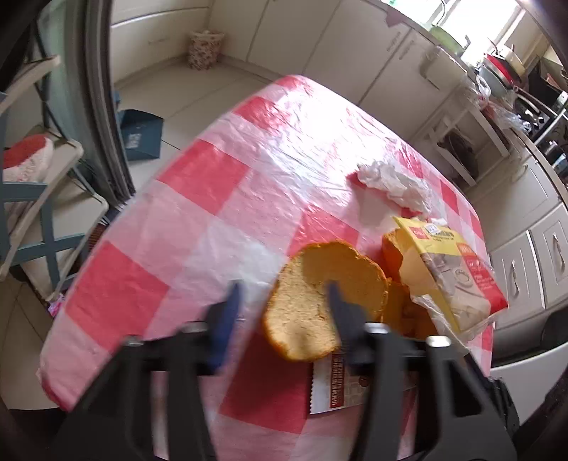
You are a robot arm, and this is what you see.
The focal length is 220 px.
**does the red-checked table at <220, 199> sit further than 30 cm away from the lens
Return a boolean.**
false

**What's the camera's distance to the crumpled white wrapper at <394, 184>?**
22 cm or so.

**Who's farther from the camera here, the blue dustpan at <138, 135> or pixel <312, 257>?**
the blue dustpan at <138, 135>

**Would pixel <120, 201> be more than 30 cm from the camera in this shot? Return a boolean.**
true

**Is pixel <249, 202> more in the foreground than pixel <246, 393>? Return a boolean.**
false

